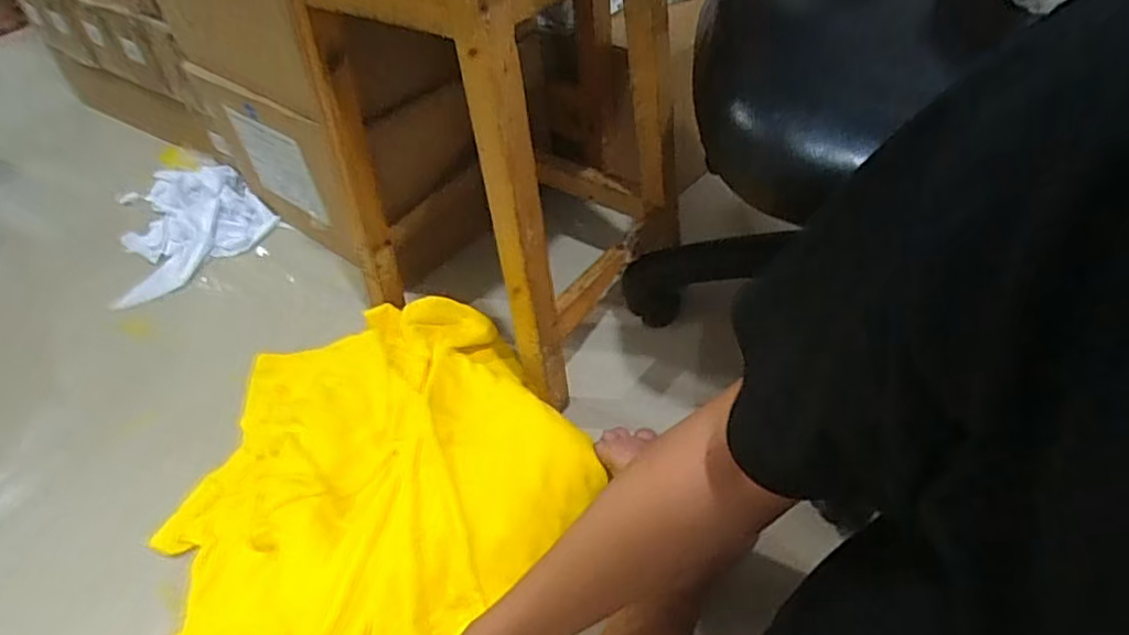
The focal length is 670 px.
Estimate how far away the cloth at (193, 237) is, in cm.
113.8
